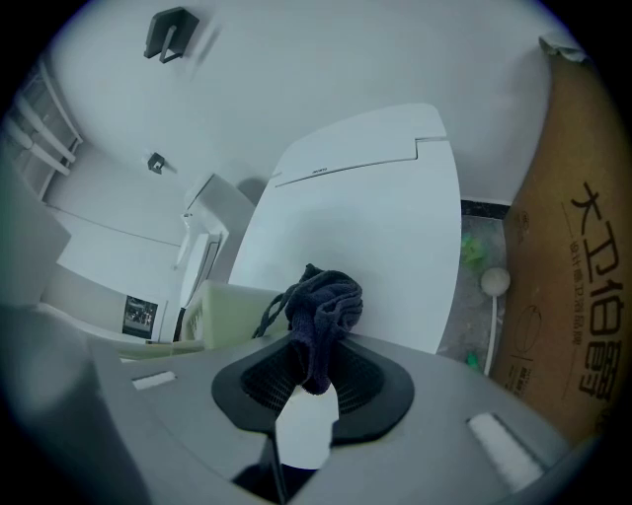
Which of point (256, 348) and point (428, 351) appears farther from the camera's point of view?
point (428, 351)

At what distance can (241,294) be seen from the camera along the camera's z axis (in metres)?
0.122

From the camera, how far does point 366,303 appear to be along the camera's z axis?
139mm

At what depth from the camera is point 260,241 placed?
0.290m

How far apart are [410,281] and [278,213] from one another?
0.252m

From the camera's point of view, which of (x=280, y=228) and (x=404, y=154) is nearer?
(x=404, y=154)

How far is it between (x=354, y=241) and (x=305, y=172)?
206 mm

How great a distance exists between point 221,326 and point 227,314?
11 millimetres

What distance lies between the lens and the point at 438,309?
0.331 ft

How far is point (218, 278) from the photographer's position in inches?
27.86

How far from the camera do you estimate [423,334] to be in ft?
0.331

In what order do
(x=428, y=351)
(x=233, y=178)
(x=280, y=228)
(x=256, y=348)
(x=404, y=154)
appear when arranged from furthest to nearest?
(x=233, y=178)
(x=280, y=228)
(x=404, y=154)
(x=428, y=351)
(x=256, y=348)

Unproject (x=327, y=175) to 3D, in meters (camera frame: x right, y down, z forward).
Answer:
(0.021, -0.145, 0.242)

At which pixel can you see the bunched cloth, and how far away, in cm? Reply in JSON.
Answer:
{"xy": [323, 302], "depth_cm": 10.0}

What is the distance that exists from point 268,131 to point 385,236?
62.7 cm

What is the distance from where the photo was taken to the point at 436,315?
10.0 centimetres

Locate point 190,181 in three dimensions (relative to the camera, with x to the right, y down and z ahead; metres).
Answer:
(-1.148, -0.691, 1.037)

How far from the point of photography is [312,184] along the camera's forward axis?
256 millimetres
